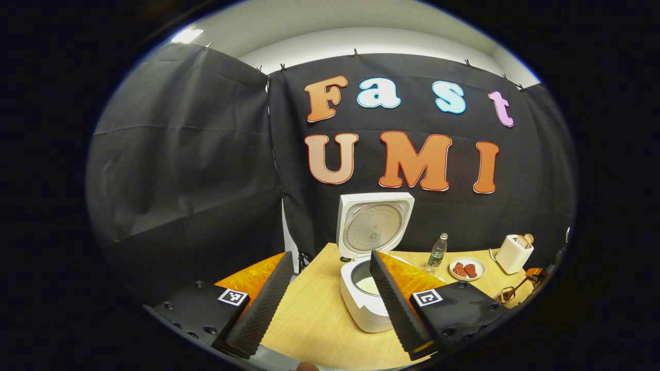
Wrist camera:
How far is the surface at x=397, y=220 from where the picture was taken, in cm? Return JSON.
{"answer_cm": 44.7}

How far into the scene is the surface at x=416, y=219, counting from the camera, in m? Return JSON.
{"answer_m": 0.720}

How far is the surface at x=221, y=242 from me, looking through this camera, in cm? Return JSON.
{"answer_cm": 58.1}

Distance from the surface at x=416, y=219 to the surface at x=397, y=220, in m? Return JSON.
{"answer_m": 0.361}

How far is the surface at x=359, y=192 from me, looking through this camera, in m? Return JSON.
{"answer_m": 0.810}

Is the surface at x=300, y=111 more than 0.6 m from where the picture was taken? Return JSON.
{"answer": true}

